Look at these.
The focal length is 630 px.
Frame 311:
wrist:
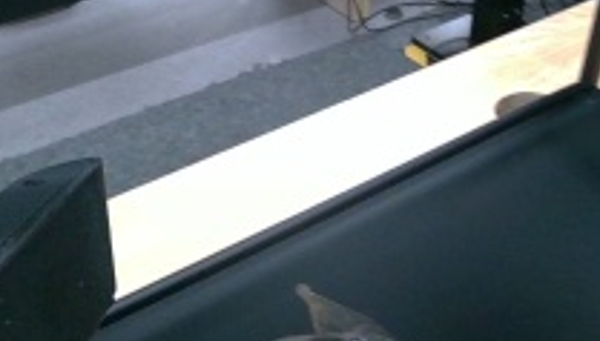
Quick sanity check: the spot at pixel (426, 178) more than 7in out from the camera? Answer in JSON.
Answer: {"answer": true}
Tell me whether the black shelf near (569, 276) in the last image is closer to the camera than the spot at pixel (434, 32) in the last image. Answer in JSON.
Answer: {"answer": true}
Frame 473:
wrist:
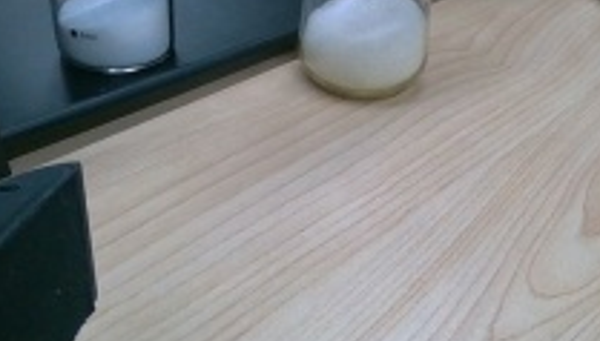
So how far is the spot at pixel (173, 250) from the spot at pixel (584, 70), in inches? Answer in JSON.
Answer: {"answer_in": 10.0}
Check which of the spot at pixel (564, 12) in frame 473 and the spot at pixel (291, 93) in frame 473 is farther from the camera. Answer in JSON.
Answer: {"answer": "spot at pixel (564, 12) in frame 473"}
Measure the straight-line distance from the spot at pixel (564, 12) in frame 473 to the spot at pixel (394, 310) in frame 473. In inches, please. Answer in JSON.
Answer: {"answer_in": 11.5}
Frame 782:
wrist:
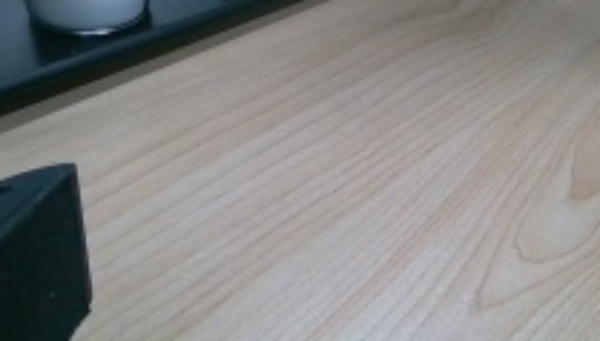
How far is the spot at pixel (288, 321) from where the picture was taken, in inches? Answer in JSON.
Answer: {"answer_in": 7.2}
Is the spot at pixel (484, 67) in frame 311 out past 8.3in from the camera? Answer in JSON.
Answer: {"answer": true}
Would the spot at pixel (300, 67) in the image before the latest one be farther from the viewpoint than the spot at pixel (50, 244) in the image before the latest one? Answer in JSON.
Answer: {"answer": true}
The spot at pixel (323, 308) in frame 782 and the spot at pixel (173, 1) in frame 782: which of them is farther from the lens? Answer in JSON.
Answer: {"answer": "spot at pixel (173, 1) in frame 782"}
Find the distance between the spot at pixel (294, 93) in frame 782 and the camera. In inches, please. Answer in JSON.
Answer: {"answer_in": 11.0}
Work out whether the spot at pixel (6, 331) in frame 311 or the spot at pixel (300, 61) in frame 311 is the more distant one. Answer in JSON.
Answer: {"answer": "spot at pixel (300, 61) in frame 311"}
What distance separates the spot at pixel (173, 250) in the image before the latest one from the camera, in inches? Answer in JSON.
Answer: {"answer_in": 8.8}
